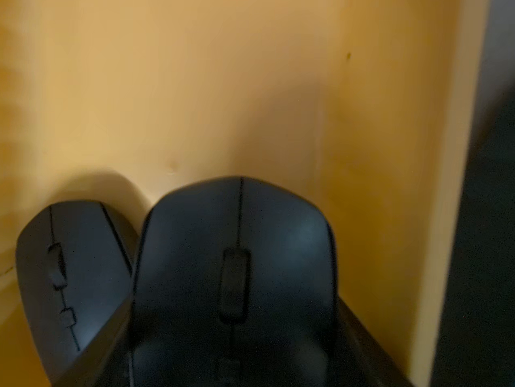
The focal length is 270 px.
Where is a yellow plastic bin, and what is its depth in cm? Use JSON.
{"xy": [113, 59], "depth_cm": 12.6}
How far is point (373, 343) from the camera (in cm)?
7.0
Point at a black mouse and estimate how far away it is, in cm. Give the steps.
Location: (232, 326)
Endpoints: (132, 289), (336, 289)
Span in pixels = 336 − 132 = 204 px
Actual span ≈ 5.5 cm
Distance = focal length × actual span ÷ span in pixels = 270 × 5.5 ÷ 204 = 7.3 cm
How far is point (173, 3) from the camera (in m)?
0.122
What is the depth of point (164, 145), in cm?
13.1
